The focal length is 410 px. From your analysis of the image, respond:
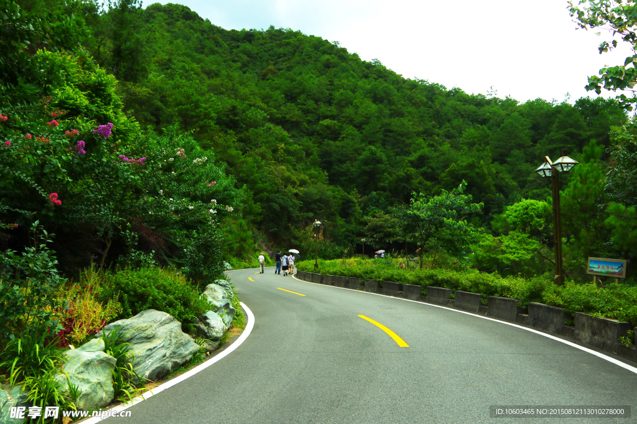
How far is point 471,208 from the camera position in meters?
21.2

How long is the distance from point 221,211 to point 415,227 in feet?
32.9

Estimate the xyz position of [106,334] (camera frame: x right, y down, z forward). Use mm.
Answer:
(-2960, 1708, 5664)

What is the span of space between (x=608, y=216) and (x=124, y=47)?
2971 centimetres

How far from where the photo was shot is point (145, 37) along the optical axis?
28.0 m

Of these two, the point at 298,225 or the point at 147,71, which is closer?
the point at 147,71

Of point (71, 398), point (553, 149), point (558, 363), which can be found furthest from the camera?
point (553, 149)

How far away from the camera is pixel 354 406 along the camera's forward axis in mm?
4430

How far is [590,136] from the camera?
61.0 meters

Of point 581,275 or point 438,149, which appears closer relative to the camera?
point 581,275

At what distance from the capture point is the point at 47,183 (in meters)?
8.43

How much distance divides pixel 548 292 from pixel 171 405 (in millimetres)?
8138

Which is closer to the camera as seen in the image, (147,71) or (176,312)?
(176,312)

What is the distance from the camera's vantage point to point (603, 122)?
59.6 m

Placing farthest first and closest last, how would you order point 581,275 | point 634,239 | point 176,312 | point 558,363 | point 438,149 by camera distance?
point 438,149 → point 581,275 → point 634,239 → point 176,312 → point 558,363

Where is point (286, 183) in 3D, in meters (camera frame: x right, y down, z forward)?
(-4.80, -4.19, 60.84)

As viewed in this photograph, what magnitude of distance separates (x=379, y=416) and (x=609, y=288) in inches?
264

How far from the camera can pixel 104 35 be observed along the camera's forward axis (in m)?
26.2

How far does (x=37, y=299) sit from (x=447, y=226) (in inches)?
734

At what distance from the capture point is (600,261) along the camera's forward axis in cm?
1009

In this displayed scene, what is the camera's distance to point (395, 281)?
16797 mm

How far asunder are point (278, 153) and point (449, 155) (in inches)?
1200

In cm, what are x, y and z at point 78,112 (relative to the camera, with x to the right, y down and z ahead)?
(-973, -404, 1648)
